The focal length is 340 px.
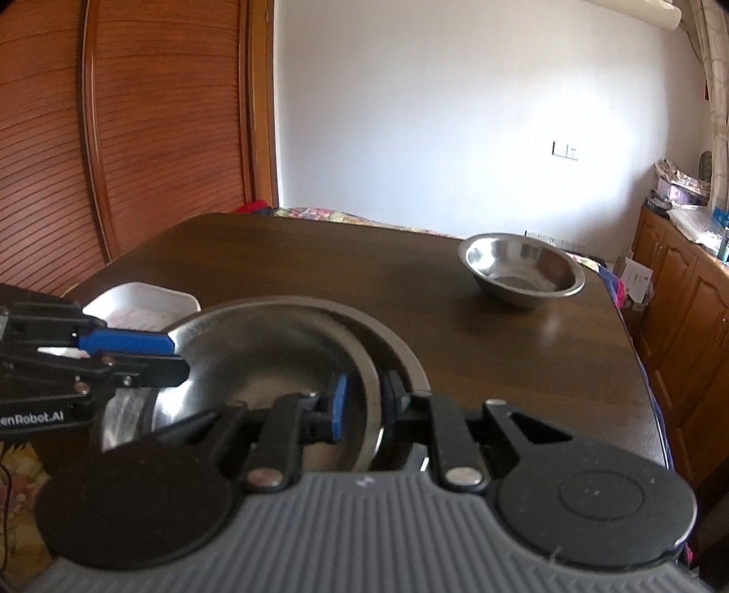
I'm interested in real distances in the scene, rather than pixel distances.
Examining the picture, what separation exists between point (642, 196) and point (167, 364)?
2213 mm

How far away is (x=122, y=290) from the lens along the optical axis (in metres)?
0.267

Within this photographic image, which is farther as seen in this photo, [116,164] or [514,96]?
[514,96]

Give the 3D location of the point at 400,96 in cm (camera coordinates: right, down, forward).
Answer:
(19.5, -120.8, 171.9)

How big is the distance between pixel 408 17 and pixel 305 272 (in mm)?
1971

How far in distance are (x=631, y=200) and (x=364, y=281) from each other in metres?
1.985

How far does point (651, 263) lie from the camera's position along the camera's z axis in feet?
4.290

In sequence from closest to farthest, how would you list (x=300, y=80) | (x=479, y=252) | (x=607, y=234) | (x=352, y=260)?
(x=479, y=252) → (x=352, y=260) → (x=607, y=234) → (x=300, y=80)

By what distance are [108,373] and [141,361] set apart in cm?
2.1

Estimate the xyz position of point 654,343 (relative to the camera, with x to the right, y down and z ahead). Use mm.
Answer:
(1370, 190, 1173)

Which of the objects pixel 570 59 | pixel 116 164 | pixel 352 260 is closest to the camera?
pixel 352 260

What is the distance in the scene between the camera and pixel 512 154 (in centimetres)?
165.6

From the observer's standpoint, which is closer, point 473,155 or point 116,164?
point 116,164

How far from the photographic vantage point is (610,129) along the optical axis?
4.364 feet

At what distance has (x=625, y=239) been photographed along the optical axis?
1.574 meters

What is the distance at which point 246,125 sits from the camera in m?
1.143

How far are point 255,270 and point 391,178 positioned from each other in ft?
5.983

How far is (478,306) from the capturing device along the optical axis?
0.303 metres

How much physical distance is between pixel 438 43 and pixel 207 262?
1.882 m

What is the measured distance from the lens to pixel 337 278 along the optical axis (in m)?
0.344

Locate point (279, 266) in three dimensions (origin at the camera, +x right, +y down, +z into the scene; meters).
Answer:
(-0.097, -0.041, 0.367)

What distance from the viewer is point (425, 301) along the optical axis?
1.020 ft

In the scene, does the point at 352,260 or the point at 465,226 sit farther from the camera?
the point at 465,226
